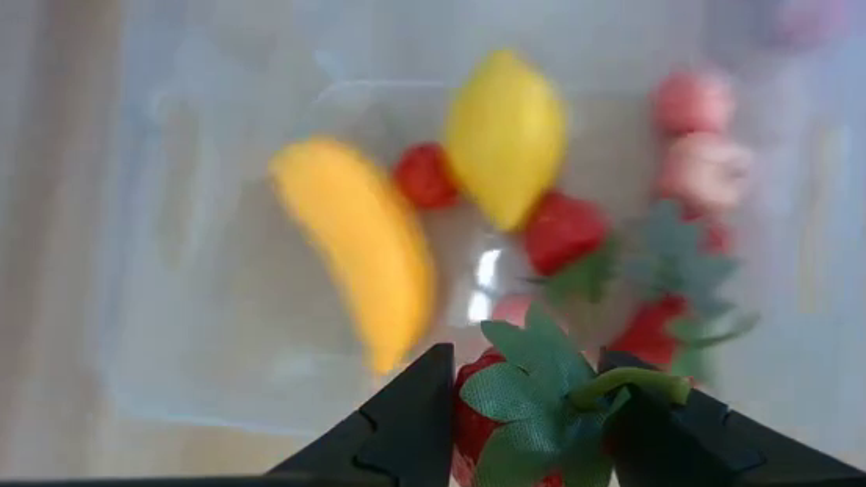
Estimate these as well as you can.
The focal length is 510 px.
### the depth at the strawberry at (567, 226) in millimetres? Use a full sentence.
Seen from the camera, the strawberry at (567, 226) lies at a depth of 177 mm.

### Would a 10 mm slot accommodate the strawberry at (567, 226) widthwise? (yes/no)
No

